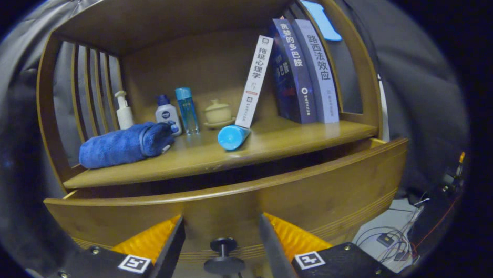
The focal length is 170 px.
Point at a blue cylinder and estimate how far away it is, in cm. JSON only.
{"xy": [233, 136], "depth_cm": 20.9}
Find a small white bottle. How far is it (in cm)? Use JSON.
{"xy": [167, 112], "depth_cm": 44.0}
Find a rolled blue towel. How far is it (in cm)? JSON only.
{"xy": [125, 145], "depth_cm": 24.3}
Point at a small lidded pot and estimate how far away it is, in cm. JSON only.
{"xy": [218, 112], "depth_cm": 40.6}
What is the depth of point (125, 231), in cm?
14.4
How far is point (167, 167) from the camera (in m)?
0.20
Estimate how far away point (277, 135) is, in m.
0.25
